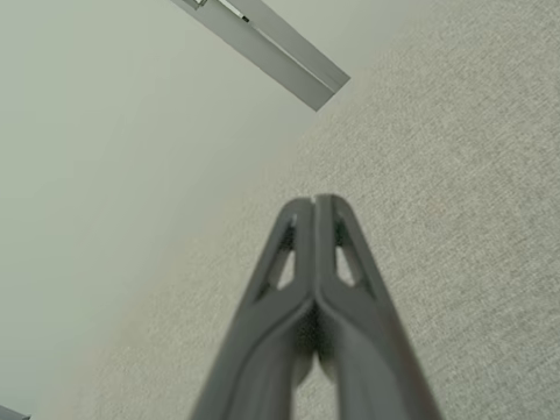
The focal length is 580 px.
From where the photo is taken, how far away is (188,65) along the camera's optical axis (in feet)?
2.63

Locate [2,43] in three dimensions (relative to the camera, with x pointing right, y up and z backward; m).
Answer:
(-0.381, 0.230, -0.786)

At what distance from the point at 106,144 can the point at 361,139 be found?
0.60 metres

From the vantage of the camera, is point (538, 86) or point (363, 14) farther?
point (363, 14)

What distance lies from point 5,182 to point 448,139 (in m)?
0.82

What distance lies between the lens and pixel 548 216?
22.5 centimetres

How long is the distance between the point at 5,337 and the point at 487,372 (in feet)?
3.79

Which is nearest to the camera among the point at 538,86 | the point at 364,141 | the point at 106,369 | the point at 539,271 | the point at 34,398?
the point at 539,271

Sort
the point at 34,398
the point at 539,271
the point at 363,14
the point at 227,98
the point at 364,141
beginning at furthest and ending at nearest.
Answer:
the point at 34,398, the point at 227,98, the point at 363,14, the point at 364,141, the point at 539,271

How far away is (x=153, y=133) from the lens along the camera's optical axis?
0.87 metres

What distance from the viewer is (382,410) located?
0.219 feet

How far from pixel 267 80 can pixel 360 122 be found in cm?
43.6

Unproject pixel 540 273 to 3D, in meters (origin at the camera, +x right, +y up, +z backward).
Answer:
(0.098, -0.024, -0.215)

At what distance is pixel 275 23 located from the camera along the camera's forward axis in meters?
0.75

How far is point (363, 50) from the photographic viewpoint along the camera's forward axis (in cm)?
76.4

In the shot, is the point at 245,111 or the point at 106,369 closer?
the point at 106,369

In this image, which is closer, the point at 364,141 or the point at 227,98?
the point at 364,141

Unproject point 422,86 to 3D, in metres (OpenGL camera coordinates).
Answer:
(0.089, 0.077, -0.353)

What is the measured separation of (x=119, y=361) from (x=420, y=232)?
35.6 cm

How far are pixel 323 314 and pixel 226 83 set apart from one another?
76.4cm

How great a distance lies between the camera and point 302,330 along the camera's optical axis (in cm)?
8.0

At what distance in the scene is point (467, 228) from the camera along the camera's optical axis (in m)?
0.26

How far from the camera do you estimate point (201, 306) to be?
1.446ft
